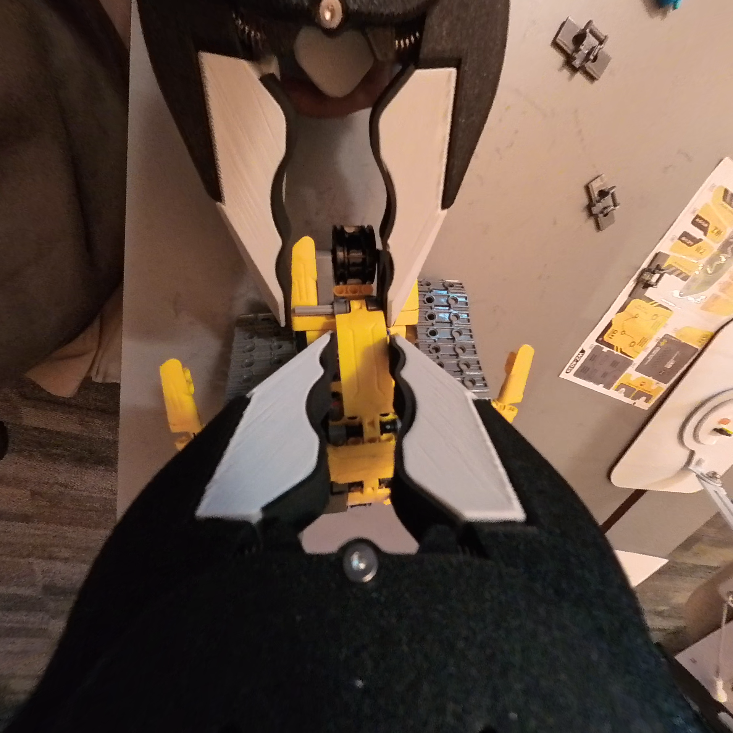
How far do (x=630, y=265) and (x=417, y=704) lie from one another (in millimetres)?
326

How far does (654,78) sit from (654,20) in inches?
1.13

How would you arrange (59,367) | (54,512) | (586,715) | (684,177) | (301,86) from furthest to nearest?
(54,512), (59,367), (684,177), (301,86), (586,715)

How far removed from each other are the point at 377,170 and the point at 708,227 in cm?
27.1

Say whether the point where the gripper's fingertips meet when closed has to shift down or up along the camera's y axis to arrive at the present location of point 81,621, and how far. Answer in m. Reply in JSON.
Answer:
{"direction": "down", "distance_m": 0.054}

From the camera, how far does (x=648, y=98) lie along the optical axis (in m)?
0.20

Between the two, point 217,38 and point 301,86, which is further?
point 301,86

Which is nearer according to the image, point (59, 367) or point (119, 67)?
point (119, 67)

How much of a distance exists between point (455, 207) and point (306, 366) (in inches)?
6.99

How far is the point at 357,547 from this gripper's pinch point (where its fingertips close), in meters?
0.11

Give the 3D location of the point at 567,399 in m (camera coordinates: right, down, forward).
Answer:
(0.204, 0.034, 0.312)

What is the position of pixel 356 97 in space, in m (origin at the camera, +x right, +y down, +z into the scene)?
(-0.005, -0.117, 0.133)

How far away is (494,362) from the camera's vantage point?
0.28m

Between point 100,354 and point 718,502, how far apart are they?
2.250 ft

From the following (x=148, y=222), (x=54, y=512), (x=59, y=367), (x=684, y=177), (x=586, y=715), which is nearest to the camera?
(x=586, y=715)

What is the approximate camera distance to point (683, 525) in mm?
448

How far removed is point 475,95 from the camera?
0.315 feet

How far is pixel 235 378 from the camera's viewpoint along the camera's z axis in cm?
16.6

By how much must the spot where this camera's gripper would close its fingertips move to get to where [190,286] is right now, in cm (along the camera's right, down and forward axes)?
(-12.5, -4.2, 6.6)

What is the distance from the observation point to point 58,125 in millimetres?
173

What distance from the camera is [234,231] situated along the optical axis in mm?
121

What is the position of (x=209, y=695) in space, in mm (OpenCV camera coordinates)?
(-20, 42, 39)

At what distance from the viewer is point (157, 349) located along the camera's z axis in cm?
23.6

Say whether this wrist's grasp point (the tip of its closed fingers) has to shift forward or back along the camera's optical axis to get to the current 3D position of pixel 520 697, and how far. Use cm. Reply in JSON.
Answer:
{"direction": "back", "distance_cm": 11.4}

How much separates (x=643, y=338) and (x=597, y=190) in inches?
6.01

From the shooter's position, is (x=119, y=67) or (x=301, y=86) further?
(x=119, y=67)

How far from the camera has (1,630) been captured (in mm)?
1505
